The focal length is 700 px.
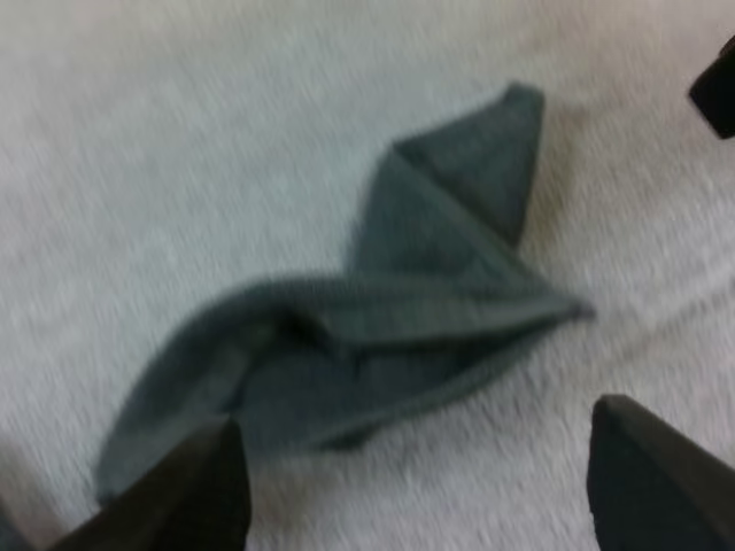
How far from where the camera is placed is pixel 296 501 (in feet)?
0.982

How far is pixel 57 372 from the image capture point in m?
0.315

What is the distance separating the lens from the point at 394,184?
367 millimetres

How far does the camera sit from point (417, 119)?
0.397m

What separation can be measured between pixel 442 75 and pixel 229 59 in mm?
124

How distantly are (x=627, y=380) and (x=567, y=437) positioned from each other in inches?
1.69

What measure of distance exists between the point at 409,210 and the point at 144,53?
18.1 centimetres

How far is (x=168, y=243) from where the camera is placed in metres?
0.350

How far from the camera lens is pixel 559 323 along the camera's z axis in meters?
0.345

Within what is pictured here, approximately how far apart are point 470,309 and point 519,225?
0.058 metres

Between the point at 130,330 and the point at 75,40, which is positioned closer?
the point at 130,330

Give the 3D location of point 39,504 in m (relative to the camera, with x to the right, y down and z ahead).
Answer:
(-0.140, 0.089, 0.289)

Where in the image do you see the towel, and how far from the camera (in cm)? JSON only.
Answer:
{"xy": [379, 333], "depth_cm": 30.2}

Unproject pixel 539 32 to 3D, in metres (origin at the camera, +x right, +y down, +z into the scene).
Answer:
(0.095, -0.155, 0.427)

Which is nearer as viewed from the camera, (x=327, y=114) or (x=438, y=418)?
(x=438, y=418)

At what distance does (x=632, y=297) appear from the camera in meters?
0.356

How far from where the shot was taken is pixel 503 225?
36.1 cm
